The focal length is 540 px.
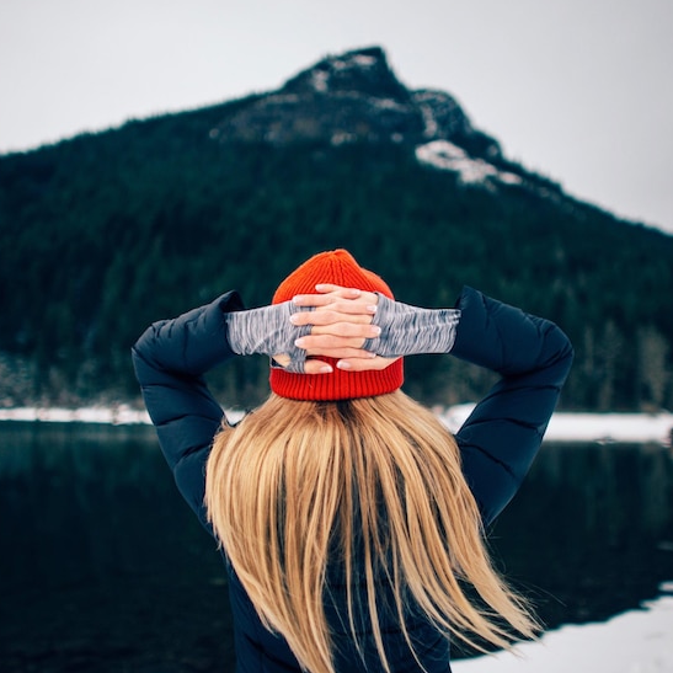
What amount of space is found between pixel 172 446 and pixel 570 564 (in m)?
11.5

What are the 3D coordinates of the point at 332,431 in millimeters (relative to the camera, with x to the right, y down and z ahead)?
(-7, 192, 1096)

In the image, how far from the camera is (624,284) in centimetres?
6581

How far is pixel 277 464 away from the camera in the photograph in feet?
3.59

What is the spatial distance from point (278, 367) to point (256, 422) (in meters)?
0.14

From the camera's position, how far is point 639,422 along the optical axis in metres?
44.5

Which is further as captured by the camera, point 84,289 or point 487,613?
point 84,289

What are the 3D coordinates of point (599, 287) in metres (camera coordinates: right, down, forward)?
(32.36, -6.04, 65.62)

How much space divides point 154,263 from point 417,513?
81.5 meters

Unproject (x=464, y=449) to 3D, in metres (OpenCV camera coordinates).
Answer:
(0.30, 0.27, 1.28)

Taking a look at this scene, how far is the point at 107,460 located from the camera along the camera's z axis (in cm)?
2415

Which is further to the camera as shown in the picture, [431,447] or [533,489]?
[533,489]

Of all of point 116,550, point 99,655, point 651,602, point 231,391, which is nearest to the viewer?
point 99,655

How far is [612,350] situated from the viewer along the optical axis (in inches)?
1951

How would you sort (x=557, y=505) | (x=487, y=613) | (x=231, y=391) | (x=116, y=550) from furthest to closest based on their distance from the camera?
(x=231, y=391)
(x=557, y=505)
(x=116, y=550)
(x=487, y=613)

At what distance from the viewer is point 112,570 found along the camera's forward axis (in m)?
10.3

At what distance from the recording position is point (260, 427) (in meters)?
1.18

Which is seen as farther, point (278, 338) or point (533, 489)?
point (533, 489)

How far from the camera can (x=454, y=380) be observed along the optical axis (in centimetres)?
4951

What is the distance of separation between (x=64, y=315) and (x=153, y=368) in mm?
70635

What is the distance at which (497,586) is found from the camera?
130 cm

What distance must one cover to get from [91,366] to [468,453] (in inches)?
2471

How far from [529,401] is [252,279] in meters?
69.6
